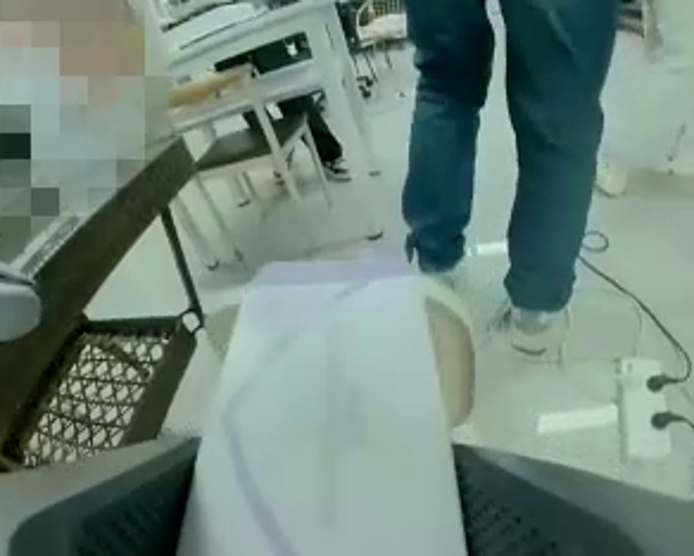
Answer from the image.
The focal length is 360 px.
1. Is point 241,139 nearer to the point the photo was taken from than point 590,409?
nope
2. is point 554,400 behind point 383,198 depth-wise
nope
3. Is the camera more than 100 cm away from point 564,122?
nope
4. What's the depth of point 528,310 in this frame? Tell me briefly.
It's about 77.0 cm away.
5. Point 550,262 is how far from the camera? Tell me briefly.
Depth: 67.3 cm.
6. What is the direct line distance between point 241,139 and point 550,262? Tell me briefly.
It's about 113.7 cm.
